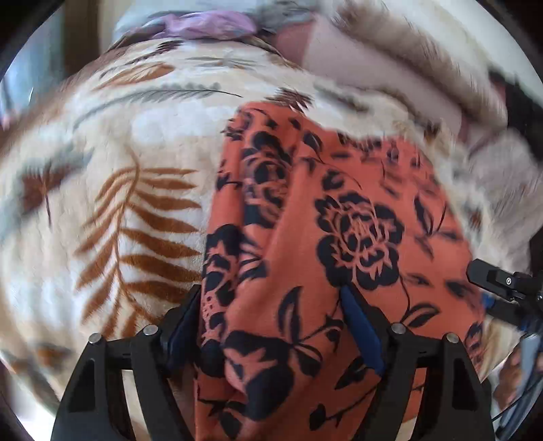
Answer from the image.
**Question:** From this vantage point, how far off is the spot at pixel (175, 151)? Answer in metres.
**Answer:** 0.162

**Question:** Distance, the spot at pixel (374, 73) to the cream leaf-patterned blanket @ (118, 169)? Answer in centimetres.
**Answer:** 63.5

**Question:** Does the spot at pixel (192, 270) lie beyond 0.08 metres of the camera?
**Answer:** Yes.

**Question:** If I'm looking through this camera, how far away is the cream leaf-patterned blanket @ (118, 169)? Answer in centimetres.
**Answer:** 13.0

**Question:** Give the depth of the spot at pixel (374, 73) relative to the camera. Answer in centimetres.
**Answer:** 40.2

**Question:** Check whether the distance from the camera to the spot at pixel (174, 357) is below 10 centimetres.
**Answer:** Yes.

